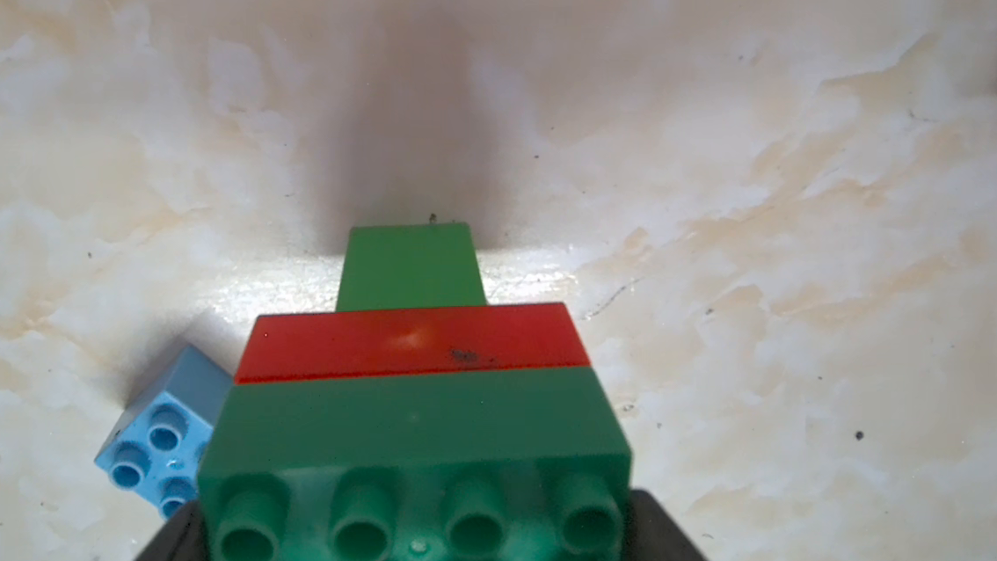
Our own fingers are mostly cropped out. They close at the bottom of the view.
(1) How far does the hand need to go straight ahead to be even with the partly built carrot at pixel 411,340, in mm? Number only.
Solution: 20
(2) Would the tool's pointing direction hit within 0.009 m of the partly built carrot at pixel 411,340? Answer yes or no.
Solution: No.
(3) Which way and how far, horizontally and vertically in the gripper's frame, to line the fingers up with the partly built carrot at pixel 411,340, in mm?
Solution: left by 3, up by 21
